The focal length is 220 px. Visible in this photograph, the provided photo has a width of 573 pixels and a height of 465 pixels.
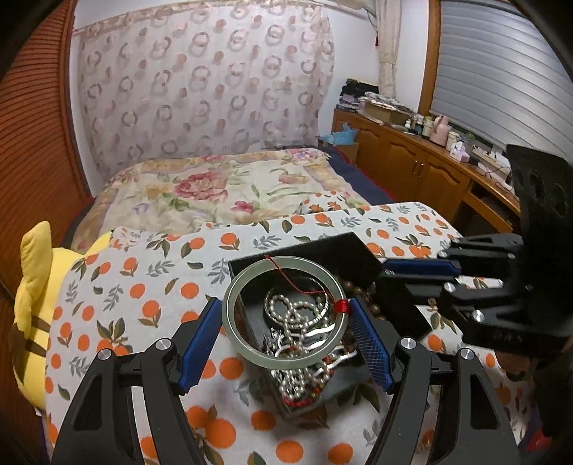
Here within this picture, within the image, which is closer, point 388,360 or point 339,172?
point 388,360

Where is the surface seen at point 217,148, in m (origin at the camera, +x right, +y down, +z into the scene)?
(-0.618, -0.859, 1.794)

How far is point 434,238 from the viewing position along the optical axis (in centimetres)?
32.3

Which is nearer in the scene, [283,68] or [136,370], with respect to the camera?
[136,370]

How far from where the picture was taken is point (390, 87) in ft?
4.874

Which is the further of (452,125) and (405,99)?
(405,99)

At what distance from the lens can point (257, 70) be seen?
1430mm

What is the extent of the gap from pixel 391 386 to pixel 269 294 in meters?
0.160

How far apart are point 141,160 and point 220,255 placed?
1916 mm

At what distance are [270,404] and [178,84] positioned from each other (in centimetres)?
200.3

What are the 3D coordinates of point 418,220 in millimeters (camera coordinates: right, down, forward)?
(247, -44, 360)

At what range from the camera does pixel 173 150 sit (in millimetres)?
1628

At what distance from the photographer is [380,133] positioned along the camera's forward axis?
1.482 meters

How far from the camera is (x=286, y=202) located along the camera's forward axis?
0.867 m

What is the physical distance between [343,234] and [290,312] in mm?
91

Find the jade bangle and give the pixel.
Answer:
[285,313]

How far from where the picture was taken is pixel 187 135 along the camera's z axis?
159.9 cm

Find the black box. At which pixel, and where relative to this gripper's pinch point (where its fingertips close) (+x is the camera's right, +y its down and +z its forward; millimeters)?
[343, 250], offset (60, -27, 92)

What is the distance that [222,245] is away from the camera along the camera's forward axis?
0.887 ft
